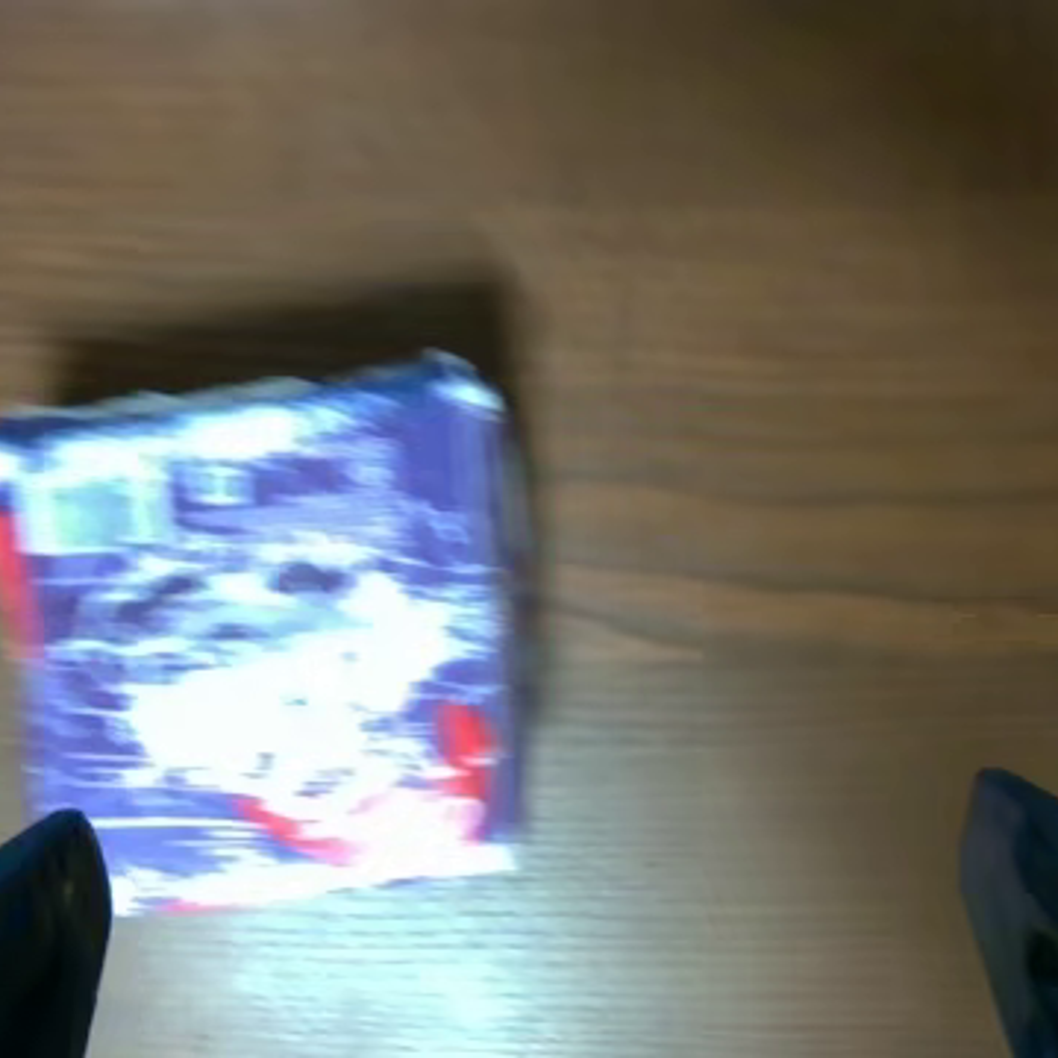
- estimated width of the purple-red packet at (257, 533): 4.5 in
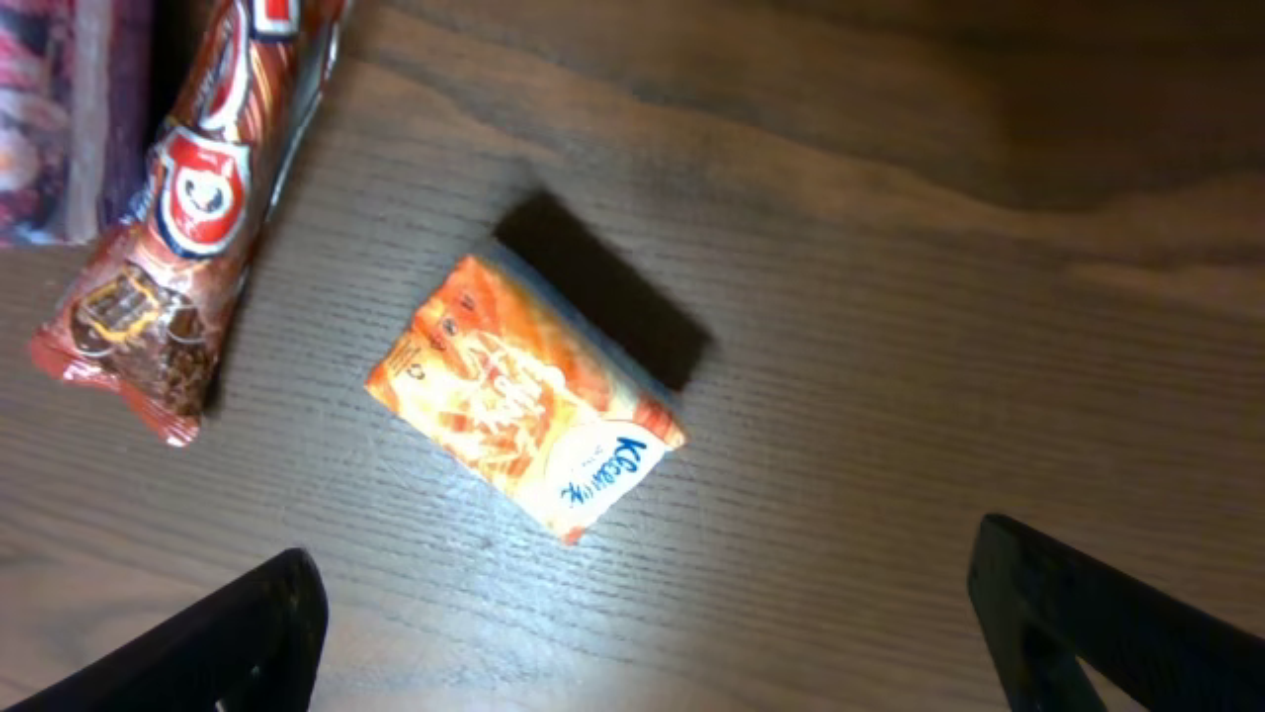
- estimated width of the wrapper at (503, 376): 2.8 in
